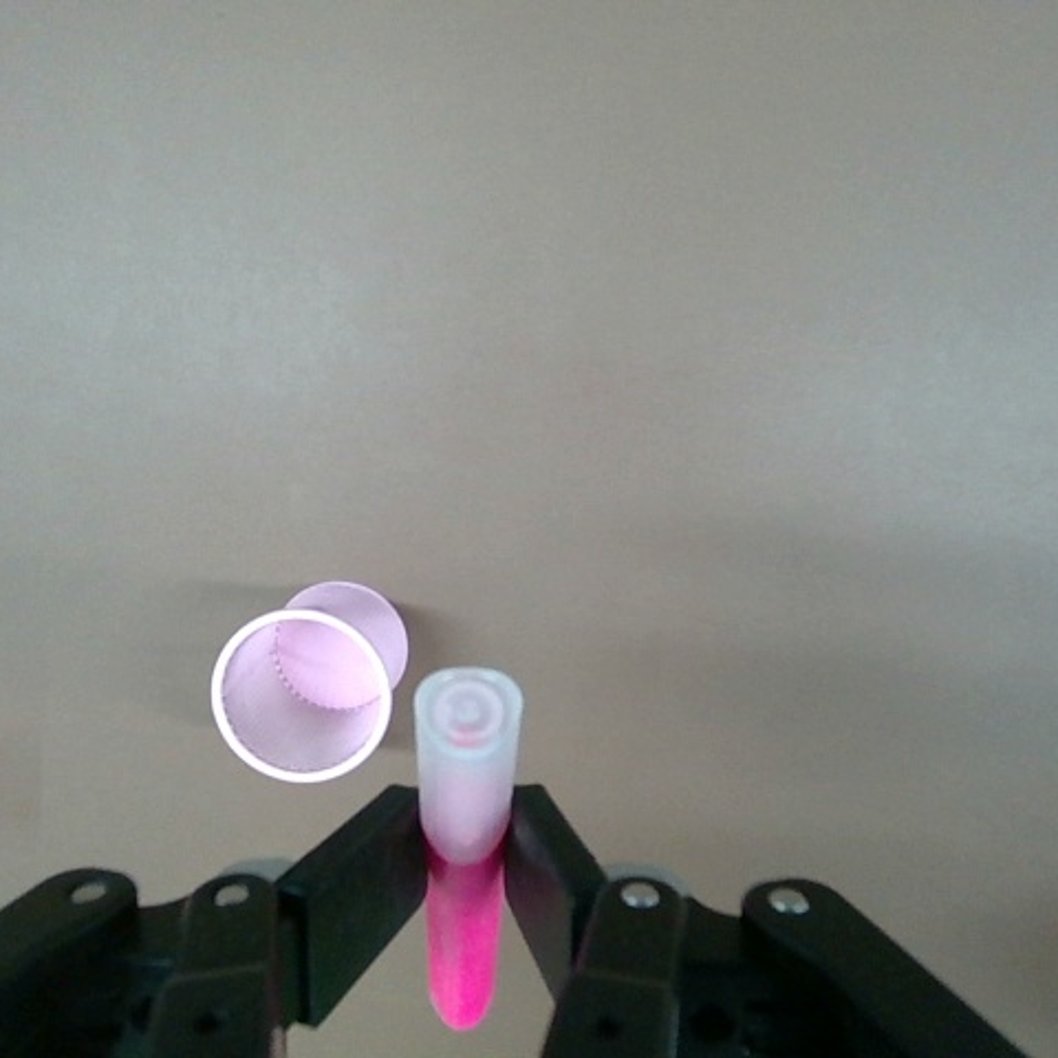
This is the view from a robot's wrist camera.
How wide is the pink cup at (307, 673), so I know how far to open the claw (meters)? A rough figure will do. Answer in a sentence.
Edge to edge, the pink cup at (307, 673) spans 0.12 m.
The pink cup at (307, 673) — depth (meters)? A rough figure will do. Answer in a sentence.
In camera coordinates, the pink cup at (307, 673) has a depth of 0.52 m.
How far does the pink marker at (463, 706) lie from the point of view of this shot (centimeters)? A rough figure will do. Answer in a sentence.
Along the camera's viewing axis, the pink marker at (463, 706) is 12 cm out.
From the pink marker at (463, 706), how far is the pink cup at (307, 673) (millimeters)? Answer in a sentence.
A straight line from the pink marker at (463, 706) to the pink cup at (307, 673) would be 420 mm long.
